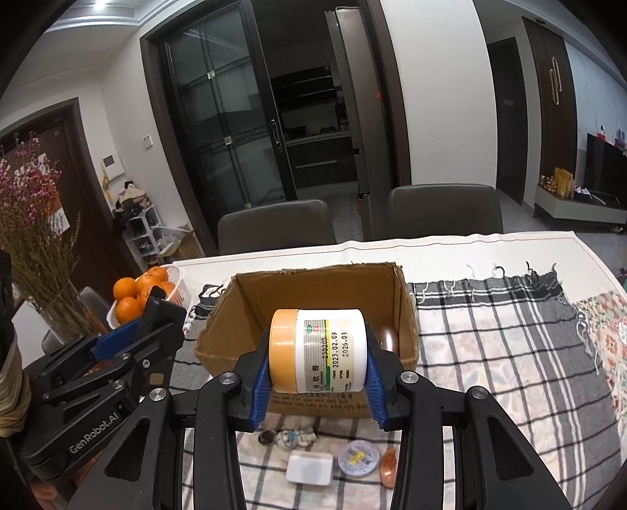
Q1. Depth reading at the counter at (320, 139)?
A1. 2.9m

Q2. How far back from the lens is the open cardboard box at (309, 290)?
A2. 0.3m

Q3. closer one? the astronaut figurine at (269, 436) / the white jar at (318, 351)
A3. The white jar

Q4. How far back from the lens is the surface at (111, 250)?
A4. 1.4m

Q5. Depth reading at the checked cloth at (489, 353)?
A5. 0.3m

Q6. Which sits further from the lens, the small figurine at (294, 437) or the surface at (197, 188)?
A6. The surface at (197, 188)

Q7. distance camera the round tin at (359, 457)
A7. 0.2m

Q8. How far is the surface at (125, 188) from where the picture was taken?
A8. 1.4m

